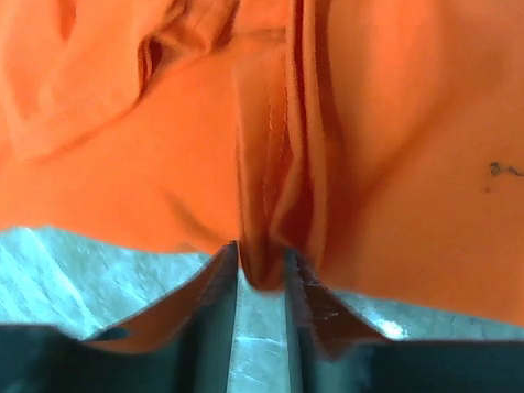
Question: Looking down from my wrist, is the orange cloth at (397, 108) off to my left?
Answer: no

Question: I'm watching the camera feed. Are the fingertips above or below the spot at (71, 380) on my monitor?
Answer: above

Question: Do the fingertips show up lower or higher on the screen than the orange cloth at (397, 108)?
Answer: lower

